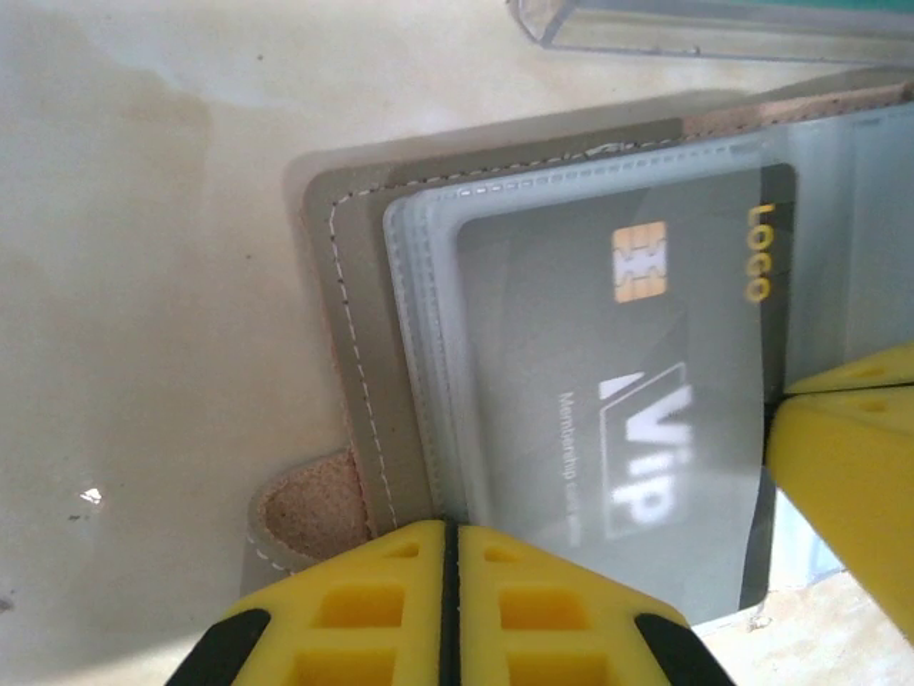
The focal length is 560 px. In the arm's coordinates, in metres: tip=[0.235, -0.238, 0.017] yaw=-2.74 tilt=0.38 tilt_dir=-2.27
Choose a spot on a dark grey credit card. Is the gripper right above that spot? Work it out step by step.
Dark grey credit card: pixel (601, 370)
Spot straight below the gripper: (442, 536)
Error right in the picture ≈ 0.022 m
Error up in the picture ≈ 0.032 m
Picture right, in the arm's axes = (cos(yaw), sin(yaw)) = (cos(-2.74), sin(-2.74)) = (-0.920, -0.391)
Picture up, in the arm's axes = (-sin(yaw), cos(yaw)) = (0.391, -0.920)
Move = error right × picture right + error up × picture up = 0.022 × (-0.920, -0.391) + 0.032 × (0.391, -0.920) = (-0.008, -0.038) m
Goal = tip + move = (0.235, -0.238) + (-0.008, -0.038) = (0.227, -0.276) m
Distance to move = √((-0.008)² + (-0.038)²) = 0.039 m
Lined up (within 0.02 m)? 0.039 ≥ 0.02, so no
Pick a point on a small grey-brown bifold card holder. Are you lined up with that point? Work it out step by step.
Small grey-brown bifold card holder: pixel (366, 285)
Spot straight below the gripper: (442, 536)
Error right in the picture ≈ -0.012 m
Error up in the picture ≈ 0.045 m
Picture right, in the arm's axes = (cos(yaw), sin(yaw)) = (cos(-2.74), sin(-2.74)) = (-0.920, -0.391)
Picture up, in the arm's axes = (-sin(yaw), cos(yaw)) = (0.391, -0.920)
Move = error right × picture right + error up × picture up = -0.012 × (-0.920, -0.391) + 0.045 × (0.391, -0.920) = (0.029, -0.037) m
Goal = tip + move = (0.235, -0.238) + (0.029, -0.037) = (0.264, -0.275) m
Distance to move = √(0.029² + (-0.037)²) = 0.047 m
Lined up (within 0.02 m)? 0.047 ≥ 0.02, so no
